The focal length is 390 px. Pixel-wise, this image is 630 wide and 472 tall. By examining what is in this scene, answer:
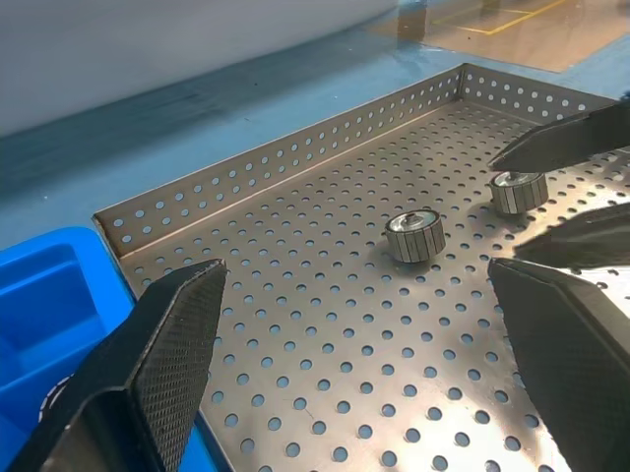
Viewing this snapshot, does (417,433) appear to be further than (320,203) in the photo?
No

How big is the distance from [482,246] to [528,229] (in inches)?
1.45

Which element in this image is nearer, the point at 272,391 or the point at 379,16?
the point at 272,391

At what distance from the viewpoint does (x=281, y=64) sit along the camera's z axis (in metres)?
0.55

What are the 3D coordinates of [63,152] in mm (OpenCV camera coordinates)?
(-258, -86, 395)

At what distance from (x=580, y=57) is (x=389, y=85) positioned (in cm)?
23.3

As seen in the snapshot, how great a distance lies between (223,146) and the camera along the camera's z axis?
38.4cm

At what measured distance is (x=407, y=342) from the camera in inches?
8.11

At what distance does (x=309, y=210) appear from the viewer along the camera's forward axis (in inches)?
11.67

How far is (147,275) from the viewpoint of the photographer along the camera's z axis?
0.26m

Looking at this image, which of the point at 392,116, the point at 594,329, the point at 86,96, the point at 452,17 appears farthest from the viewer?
the point at 452,17

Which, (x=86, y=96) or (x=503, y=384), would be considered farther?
(x=86, y=96)

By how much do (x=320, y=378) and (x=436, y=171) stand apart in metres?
0.20

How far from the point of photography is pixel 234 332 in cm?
22.0

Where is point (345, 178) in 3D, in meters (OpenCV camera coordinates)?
(0.025, -0.048, 0.327)

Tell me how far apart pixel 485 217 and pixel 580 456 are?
0.732ft

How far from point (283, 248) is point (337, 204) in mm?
60

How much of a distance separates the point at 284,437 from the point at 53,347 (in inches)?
5.21

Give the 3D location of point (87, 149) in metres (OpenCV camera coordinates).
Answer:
(-0.235, -0.089, 0.398)

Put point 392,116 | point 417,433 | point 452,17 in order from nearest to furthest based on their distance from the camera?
point 417,433, point 392,116, point 452,17

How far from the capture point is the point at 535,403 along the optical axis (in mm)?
82

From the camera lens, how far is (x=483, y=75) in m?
0.38

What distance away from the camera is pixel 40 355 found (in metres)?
0.20
